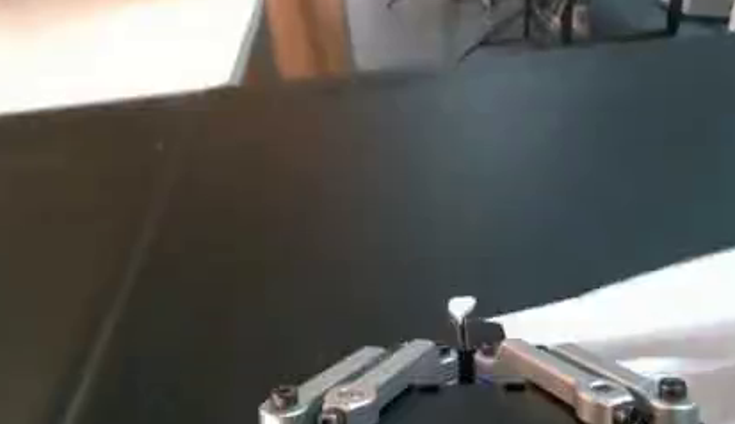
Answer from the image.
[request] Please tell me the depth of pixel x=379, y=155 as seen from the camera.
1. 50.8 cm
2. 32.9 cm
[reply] 1
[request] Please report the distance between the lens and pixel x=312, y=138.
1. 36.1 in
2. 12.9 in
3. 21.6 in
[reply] 3
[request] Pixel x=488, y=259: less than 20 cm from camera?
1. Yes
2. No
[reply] 2
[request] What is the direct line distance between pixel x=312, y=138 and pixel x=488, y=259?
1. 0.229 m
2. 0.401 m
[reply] 1
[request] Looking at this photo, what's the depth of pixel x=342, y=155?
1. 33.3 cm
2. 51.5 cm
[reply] 2
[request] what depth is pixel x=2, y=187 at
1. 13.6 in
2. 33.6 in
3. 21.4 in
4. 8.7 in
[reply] 3
